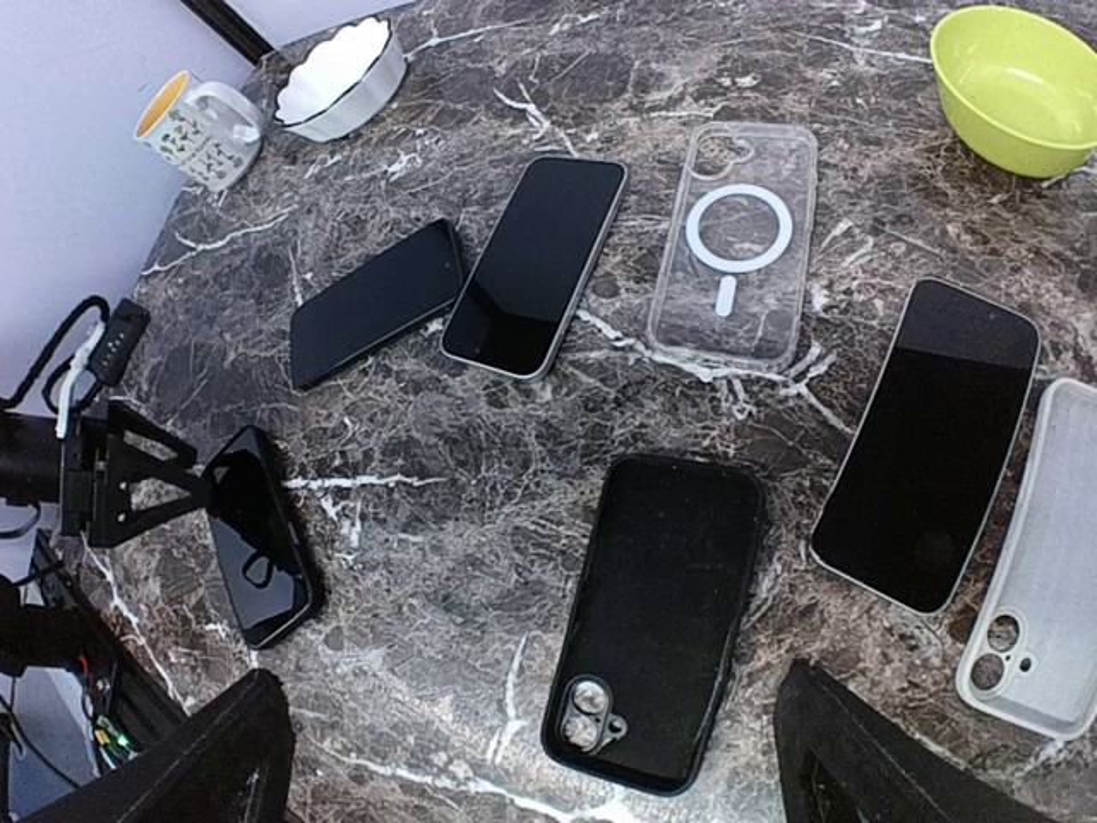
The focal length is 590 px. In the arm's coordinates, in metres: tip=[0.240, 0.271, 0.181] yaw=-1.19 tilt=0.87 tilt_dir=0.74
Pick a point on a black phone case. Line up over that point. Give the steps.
Black phone case: at (664, 583)
Going straight down, the gripper lands at: (683, 652)
Offset right in the image ≈ -0.007 m
Offset up in the image ≈ 0.032 m
Image right, in the arm's axes = (cos(yaw), sin(yaw)) = (cos(-1.19), sin(-1.19)) = (0.372, -0.928)
Image up, in the arm's axes = (-sin(yaw), cos(yaw)) = (0.928, 0.372)
Move = offset right * image right + offset up * image up = -0.007 * (0.372, -0.928) + 0.032 * (0.928, 0.372) = (0.027, 0.018) m
New position = tip + move = (0.240, 0.271) + (0.027, 0.018) = (0.267, 0.289) m
Distance to move = sqrt(0.027^2 + 0.018^2) = 0.032 m
Lined up before moving (within 0.02 m)? 0.032 >= 0.02, so no
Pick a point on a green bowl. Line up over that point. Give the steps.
Green bowl: at (988, 78)
Going straight down, the gripper lands at: (683, 652)
Offset right in the image ≈ 0.230 m
Offset up in the image ≈ 0.278 m
Image right, in the arm's axes = (cos(yaw), sin(yaw)) = (cos(-1.19), sin(-1.19)) = (0.372, -0.928)
Image up, in the arm's axes = (-sin(yaw), cos(yaw)) = (0.928, 0.372)
Move = offset right * image right + offset up * image up = 0.230 * (0.372, -0.928) + 0.278 * (0.928, 0.372) = (0.344, -0.110) m
New position = tip + move = (0.240, 0.271) + (0.344, -0.110) = (0.584, 0.161) m
Distance to move = sqrt(0.344^2 + (-0.110)^2) = 0.361 m
Lined up before moving (within 0.02 m)? 0.361 >= 0.02, so no
